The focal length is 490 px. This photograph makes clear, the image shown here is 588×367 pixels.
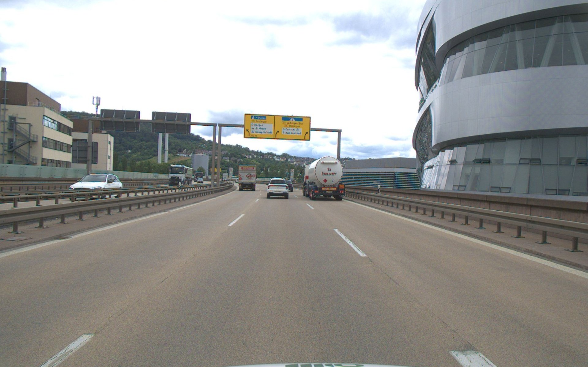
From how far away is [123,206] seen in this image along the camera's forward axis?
809 inches

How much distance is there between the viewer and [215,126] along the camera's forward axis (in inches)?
2332

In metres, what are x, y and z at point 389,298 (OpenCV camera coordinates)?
(1.21, 1.50, 6.59)

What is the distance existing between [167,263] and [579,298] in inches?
262

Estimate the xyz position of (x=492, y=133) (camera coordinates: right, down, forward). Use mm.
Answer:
(25475, -5970, 65147)

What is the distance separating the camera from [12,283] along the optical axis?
7263mm

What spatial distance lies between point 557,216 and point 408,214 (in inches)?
359

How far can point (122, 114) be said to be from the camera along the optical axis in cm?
5922

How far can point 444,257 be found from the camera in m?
10.4

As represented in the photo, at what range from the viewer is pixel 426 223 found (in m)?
18.6

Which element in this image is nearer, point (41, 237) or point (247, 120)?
point (41, 237)

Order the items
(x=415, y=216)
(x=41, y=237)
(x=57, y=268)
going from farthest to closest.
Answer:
(x=415, y=216) > (x=41, y=237) > (x=57, y=268)

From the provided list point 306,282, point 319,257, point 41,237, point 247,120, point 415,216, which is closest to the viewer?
point 306,282

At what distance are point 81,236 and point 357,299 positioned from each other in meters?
9.51

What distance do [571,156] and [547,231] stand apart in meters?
55.5

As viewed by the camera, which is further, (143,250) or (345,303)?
(143,250)

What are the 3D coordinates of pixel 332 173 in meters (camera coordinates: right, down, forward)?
(2.57, -0.53, 38.02)

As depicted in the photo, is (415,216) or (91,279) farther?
(415,216)

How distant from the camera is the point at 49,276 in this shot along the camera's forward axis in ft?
25.6

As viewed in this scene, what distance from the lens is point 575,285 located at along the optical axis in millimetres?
7575

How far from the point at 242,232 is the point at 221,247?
328cm

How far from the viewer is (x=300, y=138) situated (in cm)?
5989

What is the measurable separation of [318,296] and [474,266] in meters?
3.97
